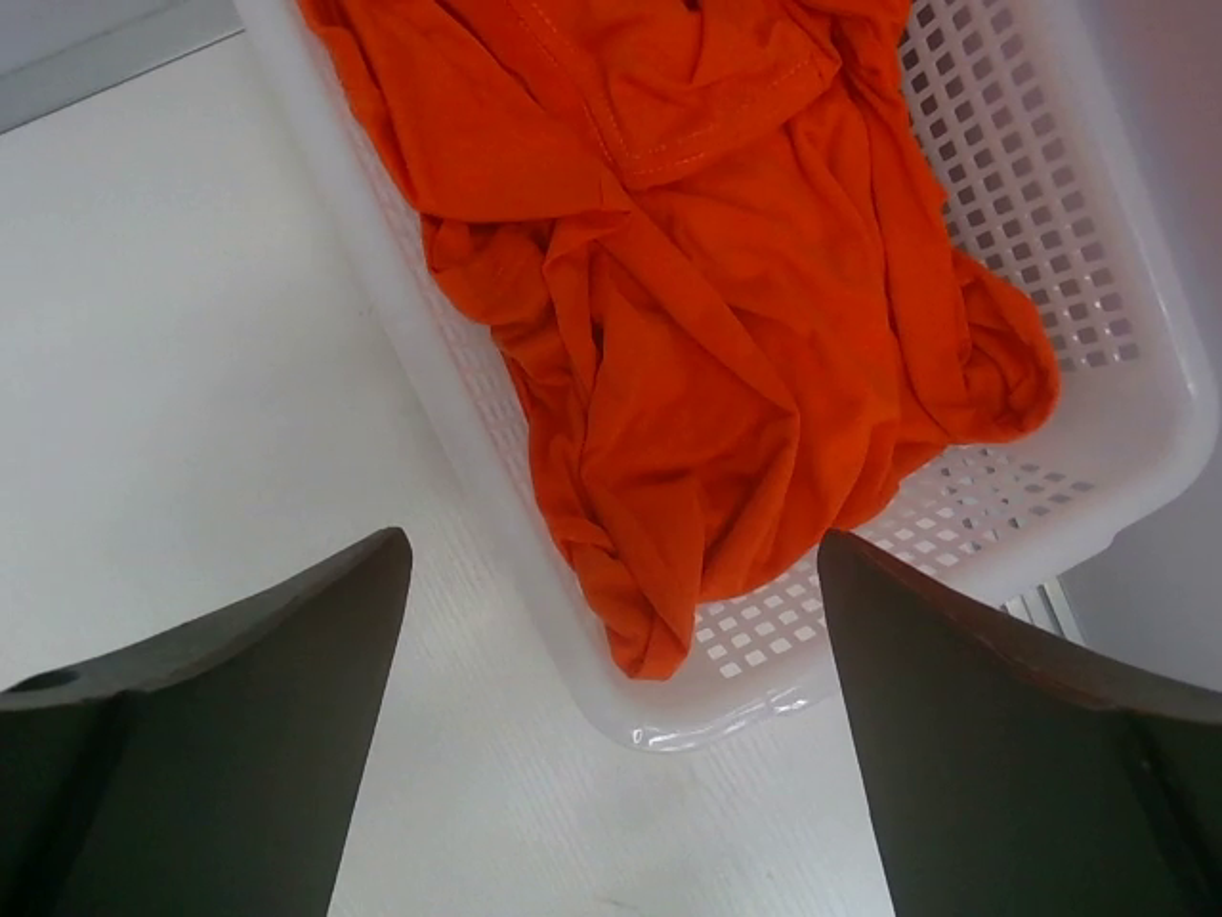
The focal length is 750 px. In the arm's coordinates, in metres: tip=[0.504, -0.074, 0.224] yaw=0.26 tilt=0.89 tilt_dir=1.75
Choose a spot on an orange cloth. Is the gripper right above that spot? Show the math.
Orange cloth: at (676, 195)
Spot straight below the gripper: (577, 518)
Offset right in the picture ≈ 0.043 m
Offset up in the picture ≈ 0.130 m
Picture right, in the arm's axes = (cos(yaw), sin(yaw)) = (cos(0.26), sin(0.26)) = (0.966, 0.257)
Picture up, in the arm's axes = (-sin(yaw), cos(yaw)) = (-0.257, 0.966)
Move = offset right * picture right + offset up * picture up = 0.043 * (0.966, 0.257) + 0.130 * (-0.257, 0.966) = (0.008, 0.137) m
Target = tip + move = (0.504, -0.074) + (0.008, 0.137) = (0.512, 0.063) m
Distance to move = sqrt(0.008^2 + 0.137^2) = 0.137 m
Lined up (within 0.02 m)? 0.137 >= 0.02, so no
